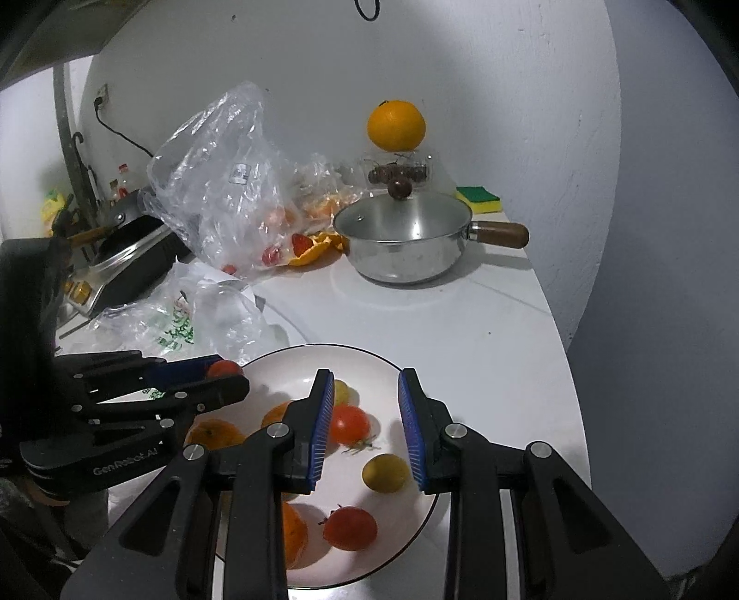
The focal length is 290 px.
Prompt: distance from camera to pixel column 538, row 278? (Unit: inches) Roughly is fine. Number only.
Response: 23

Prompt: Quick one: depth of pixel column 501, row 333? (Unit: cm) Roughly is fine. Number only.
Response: 24

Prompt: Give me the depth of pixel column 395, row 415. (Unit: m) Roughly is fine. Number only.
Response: 0.18

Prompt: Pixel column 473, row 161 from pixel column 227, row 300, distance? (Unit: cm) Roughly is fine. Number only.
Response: 50

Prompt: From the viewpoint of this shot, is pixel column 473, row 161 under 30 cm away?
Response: no

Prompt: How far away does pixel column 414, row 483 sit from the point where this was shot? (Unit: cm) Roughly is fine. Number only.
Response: 14

